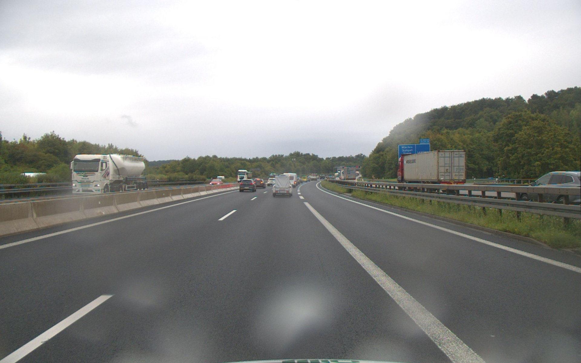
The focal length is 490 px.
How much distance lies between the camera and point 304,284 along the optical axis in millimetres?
7143

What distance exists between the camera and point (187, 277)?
7.67 m

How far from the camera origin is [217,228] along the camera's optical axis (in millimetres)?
15225

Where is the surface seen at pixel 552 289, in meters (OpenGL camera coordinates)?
(3.68, -1.51, -6.97)

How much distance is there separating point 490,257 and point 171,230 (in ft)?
29.6

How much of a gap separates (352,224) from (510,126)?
169ft

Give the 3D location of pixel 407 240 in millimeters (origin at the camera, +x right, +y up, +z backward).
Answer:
(2895, -1520, -12574)

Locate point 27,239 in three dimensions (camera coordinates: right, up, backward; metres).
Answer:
(-6.76, -1.48, -12.35)

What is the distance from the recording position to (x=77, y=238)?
41.8 feet

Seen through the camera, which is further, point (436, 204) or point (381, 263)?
point (436, 204)

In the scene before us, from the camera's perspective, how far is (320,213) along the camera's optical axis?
22619mm

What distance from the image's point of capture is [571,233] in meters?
12.4

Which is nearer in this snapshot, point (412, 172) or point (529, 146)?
point (412, 172)

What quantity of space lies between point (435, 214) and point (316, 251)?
12.1 m

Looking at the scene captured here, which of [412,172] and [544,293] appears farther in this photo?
[412,172]

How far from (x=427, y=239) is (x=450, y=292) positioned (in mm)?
6481

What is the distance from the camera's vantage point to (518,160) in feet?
190

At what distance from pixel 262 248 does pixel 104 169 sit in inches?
1424

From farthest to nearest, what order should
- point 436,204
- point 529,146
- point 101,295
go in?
point 529,146 → point 436,204 → point 101,295

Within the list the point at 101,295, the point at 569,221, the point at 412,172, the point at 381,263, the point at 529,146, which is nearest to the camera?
the point at 101,295

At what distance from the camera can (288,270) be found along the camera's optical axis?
27.0 ft

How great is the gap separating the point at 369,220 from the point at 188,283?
1272 cm

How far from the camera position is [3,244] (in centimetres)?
1156
